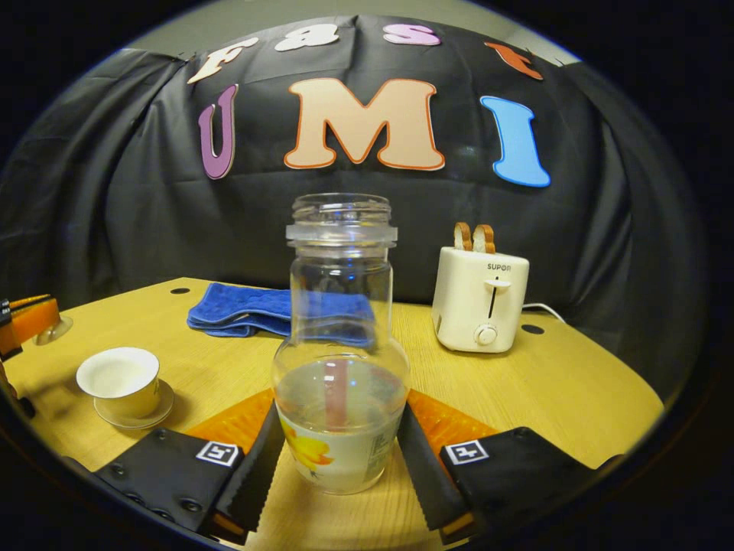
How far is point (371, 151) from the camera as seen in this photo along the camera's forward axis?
477 mm

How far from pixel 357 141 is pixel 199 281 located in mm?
641

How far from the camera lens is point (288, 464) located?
0.121 metres

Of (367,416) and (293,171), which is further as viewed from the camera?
(293,171)

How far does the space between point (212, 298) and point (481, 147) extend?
2.222 ft

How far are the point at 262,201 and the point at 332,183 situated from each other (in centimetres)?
18.5

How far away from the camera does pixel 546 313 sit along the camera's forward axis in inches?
20.43

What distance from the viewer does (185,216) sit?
58.7 centimetres

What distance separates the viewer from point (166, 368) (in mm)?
202

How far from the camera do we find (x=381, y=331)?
0.094 m

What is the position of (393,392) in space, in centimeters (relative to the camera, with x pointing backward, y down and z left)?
(-9.2, 5.5, -1.2)

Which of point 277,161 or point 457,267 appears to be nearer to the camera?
point 457,267

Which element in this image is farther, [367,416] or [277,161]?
[277,161]

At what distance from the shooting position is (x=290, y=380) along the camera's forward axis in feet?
0.287

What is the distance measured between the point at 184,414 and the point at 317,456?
0.159 m

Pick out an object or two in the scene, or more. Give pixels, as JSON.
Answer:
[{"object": "black cloth", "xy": [105, 207]}, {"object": "pale wooden counter", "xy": [572, 397]}, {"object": "upright water bottle", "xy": [341, 360]}]

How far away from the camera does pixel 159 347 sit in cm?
24.4

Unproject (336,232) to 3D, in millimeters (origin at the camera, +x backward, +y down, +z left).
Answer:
(-83, -17, 10)
